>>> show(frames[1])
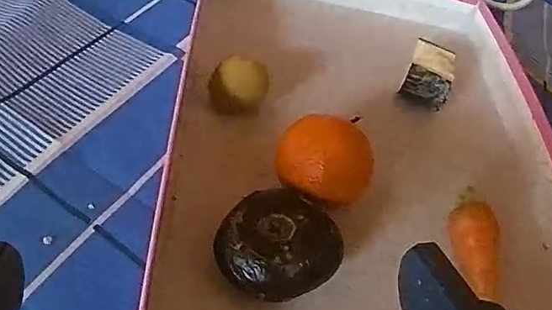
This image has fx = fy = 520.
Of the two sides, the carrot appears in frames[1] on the right.
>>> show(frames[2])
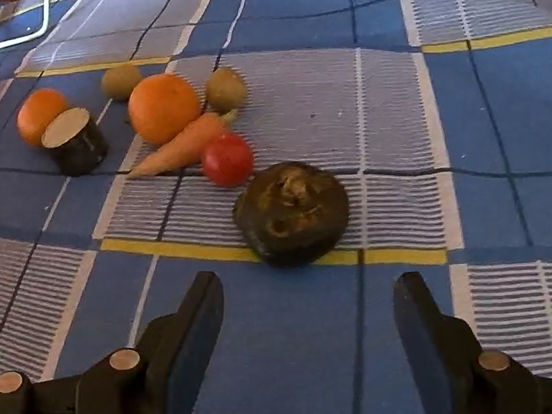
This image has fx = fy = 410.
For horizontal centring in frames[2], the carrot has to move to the right.
